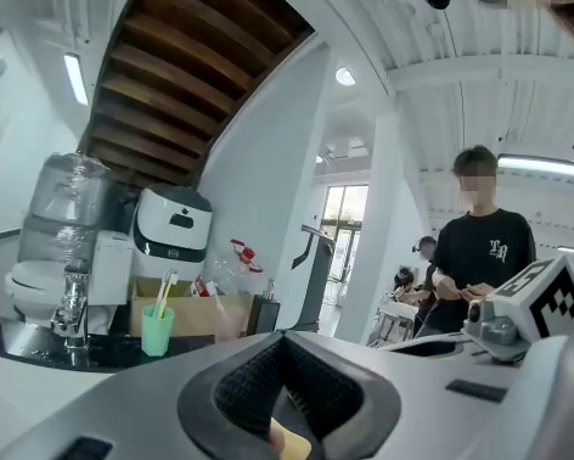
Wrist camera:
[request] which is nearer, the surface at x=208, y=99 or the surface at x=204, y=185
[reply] surface at x=208, y=99
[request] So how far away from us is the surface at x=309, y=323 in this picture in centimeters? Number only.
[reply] 144
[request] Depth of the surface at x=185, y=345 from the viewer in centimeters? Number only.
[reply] 35
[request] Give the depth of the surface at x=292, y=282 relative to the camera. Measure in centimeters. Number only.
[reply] 130
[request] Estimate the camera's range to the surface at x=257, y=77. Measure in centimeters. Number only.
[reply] 137
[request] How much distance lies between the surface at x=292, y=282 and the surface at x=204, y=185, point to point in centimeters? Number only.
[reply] 158
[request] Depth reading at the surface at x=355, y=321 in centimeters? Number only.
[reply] 134
